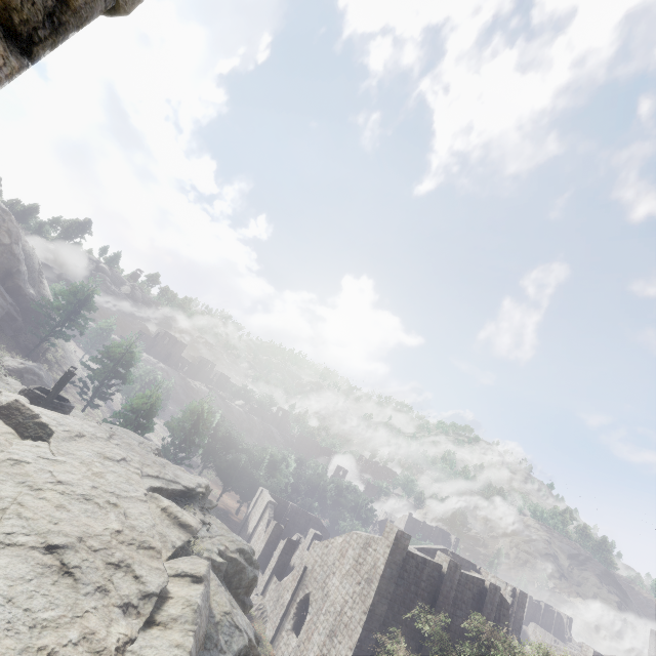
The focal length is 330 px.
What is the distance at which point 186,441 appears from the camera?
37750 millimetres

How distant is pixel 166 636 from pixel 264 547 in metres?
37.6

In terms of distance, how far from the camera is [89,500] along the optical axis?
22.6ft

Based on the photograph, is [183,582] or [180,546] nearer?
[183,582]

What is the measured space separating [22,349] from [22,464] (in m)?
49.2

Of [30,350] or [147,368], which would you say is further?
[147,368]

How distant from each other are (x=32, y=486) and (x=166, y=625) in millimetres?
3813

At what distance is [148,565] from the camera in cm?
608

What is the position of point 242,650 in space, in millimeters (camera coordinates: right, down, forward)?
(-1894, 7133, 7258)

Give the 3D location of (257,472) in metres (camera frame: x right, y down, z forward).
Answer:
(-11.67, 23.93, 54.50)

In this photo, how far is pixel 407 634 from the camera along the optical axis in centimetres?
2178

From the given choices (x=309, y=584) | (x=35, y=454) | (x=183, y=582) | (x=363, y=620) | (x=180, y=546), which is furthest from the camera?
(x=309, y=584)

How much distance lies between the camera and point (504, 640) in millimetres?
13922

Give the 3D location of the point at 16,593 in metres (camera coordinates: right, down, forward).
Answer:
(-4.03, 3.44, 4.25)

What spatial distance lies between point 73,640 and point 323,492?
80965 millimetres

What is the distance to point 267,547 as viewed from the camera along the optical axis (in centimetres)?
3681

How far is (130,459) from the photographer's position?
10828mm

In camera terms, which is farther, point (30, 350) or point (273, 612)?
point (30, 350)

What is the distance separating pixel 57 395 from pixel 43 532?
39.4 ft

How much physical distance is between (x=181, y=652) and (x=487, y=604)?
28.3m

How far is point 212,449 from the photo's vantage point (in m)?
54.5

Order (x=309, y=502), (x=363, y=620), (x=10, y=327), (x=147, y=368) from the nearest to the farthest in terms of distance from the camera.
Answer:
(x=363, y=620), (x=10, y=327), (x=147, y=368), (x=309, y=502)

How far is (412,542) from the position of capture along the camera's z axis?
3036 inches
